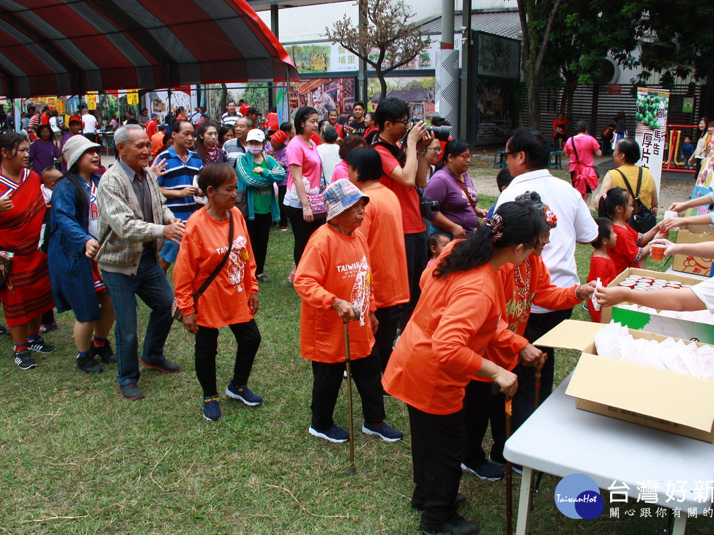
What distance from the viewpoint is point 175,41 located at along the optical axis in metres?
9.31

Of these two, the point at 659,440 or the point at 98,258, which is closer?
the point at 659,440

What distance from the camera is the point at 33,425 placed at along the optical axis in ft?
12.5

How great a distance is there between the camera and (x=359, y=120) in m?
12.0

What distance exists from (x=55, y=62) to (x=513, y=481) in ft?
41.0

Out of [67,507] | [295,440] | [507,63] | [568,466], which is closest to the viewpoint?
[568,466]

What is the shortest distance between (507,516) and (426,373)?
82cm

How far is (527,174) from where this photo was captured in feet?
11.0

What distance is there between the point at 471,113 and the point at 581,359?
20393 millimetres

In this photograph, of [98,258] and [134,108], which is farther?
[134,108]

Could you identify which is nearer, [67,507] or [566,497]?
[566,497]

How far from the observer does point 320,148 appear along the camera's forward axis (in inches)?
270

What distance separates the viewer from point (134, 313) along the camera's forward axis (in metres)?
4.18

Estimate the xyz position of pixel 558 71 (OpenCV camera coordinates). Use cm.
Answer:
(740, -723, 2092)

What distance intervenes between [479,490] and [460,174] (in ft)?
8.12

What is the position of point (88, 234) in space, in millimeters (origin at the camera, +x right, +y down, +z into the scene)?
(-2024, -253, 4265)

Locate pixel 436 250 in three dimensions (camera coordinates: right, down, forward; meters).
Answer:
(0.65, -0.14, 4.64)

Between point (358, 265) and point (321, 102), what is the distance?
23054mm

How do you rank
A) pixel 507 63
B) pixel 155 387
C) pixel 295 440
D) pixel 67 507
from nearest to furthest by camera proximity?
pixel 67 507
pixel 295 440
pixel 155 387
pixel 507 63

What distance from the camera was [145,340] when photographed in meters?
4.59

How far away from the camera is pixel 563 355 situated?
479 centimetres

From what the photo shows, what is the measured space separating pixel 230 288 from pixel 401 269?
1138mm

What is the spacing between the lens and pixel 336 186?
313 centimetres
